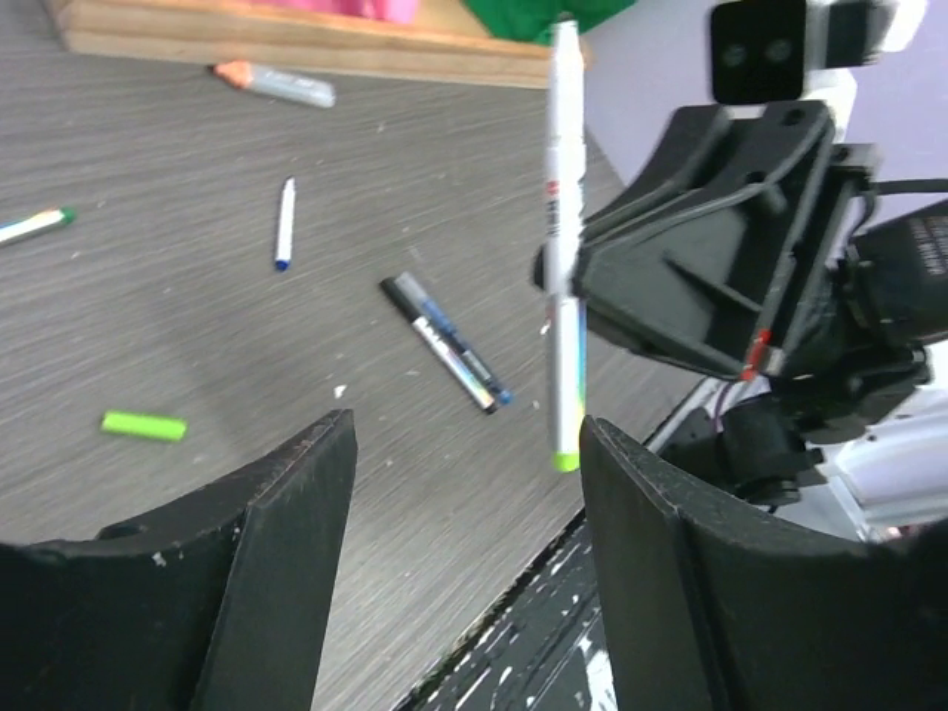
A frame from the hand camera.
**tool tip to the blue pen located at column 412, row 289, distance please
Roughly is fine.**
35 centimetres.

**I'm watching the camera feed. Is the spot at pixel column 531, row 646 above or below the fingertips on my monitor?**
Below.

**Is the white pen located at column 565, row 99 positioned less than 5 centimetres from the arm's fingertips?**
No.

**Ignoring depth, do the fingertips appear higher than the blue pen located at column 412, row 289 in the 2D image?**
No.

